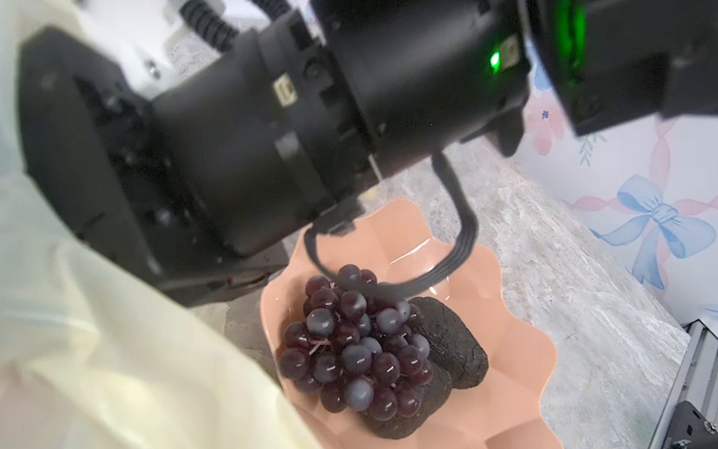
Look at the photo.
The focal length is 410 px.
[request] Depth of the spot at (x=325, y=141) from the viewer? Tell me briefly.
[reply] Maybe 11.3 centimeters.
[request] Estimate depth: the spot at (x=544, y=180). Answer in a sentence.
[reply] It's roughly 73.3 centimeters from the lens.
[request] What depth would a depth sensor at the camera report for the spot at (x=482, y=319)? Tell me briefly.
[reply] Roughly 38.6 centimeters from the viewpoint.
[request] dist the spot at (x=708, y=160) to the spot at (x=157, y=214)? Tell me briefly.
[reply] 72.5 centimeters
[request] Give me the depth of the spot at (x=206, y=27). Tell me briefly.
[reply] 14.0 centimeters.
